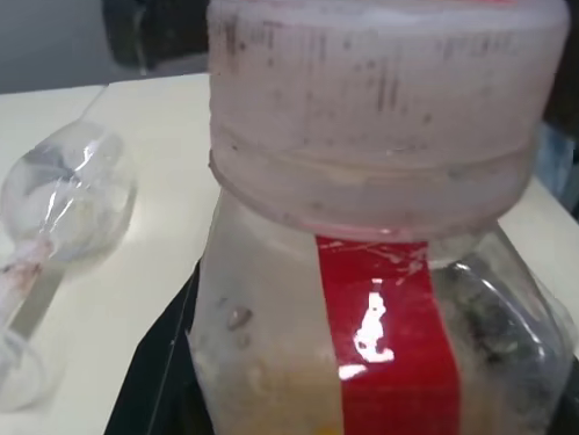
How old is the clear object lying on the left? I can't tell its age from the photo.
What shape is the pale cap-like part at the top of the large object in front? It is round, like a short, wide cylinder.
Estimate depth: the bottle @ (388, 275). [centimeters] Answer in JSON. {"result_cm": 5.7}
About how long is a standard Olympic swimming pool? It is 50 metres long.
Please tell me the depth of the spot at pixel (93, 181) as seen from the camera. [centimeters] Answer in JSON. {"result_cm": 28.6}
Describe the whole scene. A large, clear container with a pale, scuffed top and a red strip down its front fills much of the view. To the left, a clear, rounded object lies on a pale surface. Dark shapes and a grey area can be seen in the background.
